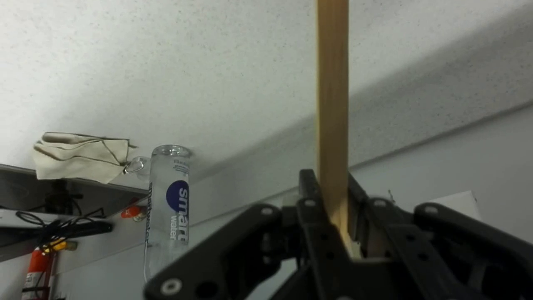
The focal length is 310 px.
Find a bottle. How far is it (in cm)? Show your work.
Pixel: (169, 193)
Endpoints: (147, 212), (188, 214)
Apparent size = √((188 − 147)² + (214 − 212)²) = 41 px
True size ≈ 7.0 cm
Depth = focal length × true size ÷ apparent size = 310 × 7.0 ÷ 41 = 52.9 cm
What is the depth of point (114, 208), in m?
0.906
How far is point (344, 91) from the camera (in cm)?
13.1
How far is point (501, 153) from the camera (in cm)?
37.7
